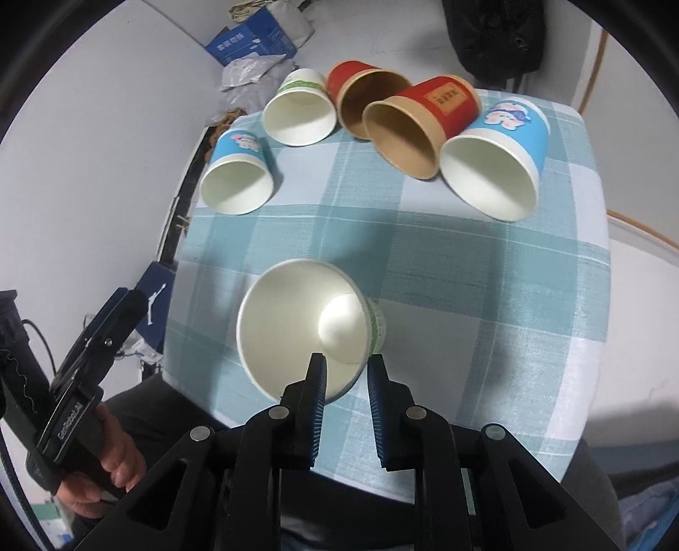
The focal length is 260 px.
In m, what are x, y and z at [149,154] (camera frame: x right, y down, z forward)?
(-0.756, -0.527, 0.688)

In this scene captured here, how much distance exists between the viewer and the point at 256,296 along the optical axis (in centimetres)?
13.7

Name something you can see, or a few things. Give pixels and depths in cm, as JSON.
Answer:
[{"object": "checked tablecloth", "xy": [489, 271], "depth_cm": 15.4}]

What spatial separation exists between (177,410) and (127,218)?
0.902 metres

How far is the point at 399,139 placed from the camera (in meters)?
0.178

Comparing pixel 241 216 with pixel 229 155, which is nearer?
pixel 229 155

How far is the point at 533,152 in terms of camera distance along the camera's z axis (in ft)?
0.343

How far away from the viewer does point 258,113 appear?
0.268 metres

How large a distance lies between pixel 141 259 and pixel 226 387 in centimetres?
95.8

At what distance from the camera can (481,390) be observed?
14.4cm

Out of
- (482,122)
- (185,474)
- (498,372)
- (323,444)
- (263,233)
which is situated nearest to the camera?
(185,474)

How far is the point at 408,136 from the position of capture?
17.3 cm

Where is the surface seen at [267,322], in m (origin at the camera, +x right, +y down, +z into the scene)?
(-0.044, 0.018, 0.144)

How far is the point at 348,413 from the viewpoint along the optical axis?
174mm

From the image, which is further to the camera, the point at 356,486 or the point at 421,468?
the point at 356,486

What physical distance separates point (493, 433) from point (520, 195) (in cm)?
13.3

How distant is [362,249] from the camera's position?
0.629 ft

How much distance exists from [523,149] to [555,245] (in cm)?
7.5
